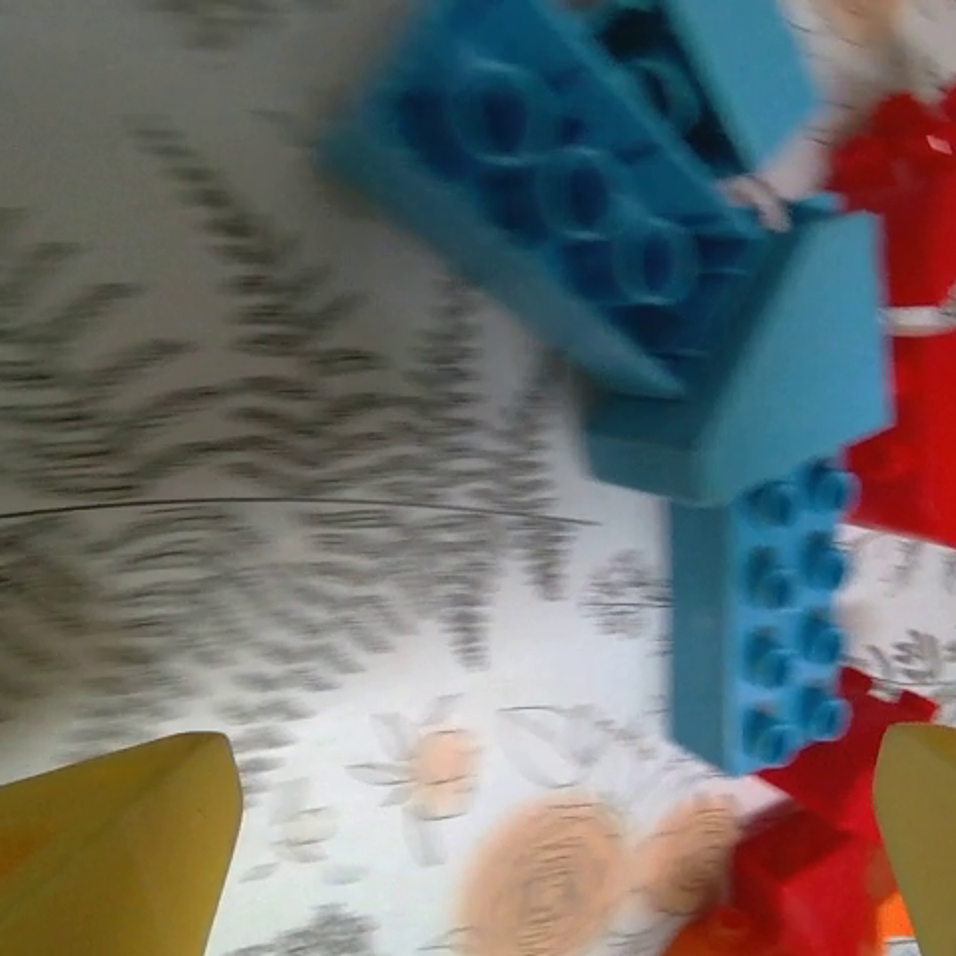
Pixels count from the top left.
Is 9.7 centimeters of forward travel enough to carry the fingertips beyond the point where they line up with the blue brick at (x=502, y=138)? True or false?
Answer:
True
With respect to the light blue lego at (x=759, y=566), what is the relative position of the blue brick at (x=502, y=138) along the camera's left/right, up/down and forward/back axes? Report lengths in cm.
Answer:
4.6 to the left, 6.3 up and 4.1 back
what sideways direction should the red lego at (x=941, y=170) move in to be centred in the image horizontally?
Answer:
left
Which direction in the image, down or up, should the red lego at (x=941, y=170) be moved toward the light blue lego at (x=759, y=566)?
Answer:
down
